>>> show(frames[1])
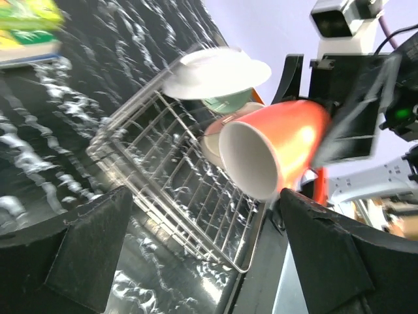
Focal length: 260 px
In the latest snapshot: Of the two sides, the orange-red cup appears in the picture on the right.
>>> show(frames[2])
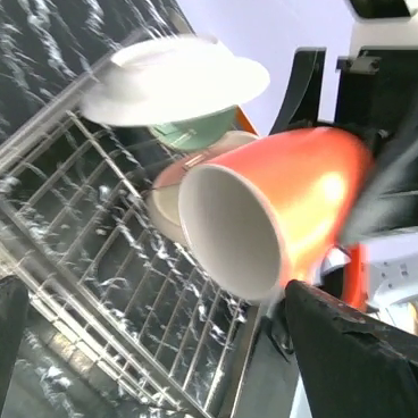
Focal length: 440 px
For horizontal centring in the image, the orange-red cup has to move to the left.
